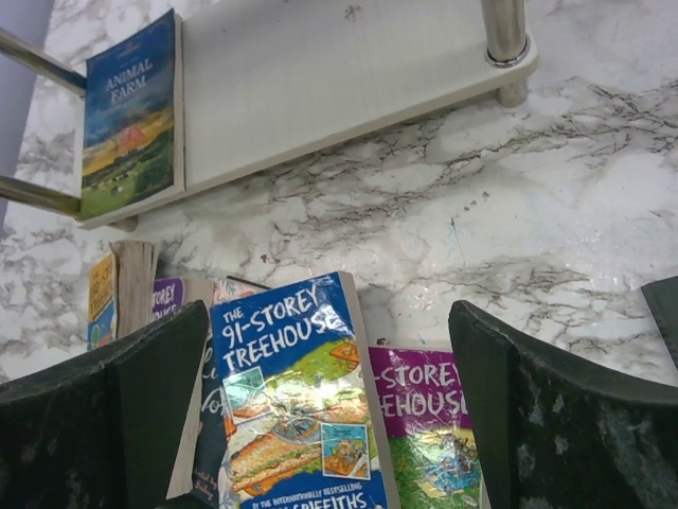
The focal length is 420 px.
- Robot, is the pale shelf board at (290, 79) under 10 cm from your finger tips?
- no
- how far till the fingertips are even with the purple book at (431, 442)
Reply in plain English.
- The gripper's remaining advance to be level with the purple book at (431, 442) is 1.2 cm.
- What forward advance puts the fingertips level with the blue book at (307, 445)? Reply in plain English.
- Counting only the direction the gripper points, the blue book at (307, 445) is ahead of the jaw tips by 1.4 cm.
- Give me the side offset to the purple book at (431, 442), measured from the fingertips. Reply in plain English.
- The sideways correction needed to align the end effector with the purple book at (431, 442) is 7.2 cm right.
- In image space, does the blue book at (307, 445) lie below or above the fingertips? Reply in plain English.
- The blue book at (307, 445) appears below the fingertips in the camera image.
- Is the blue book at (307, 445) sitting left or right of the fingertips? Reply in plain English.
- In the photo, the blue book at (307, 445) is found to the left of the gripper.
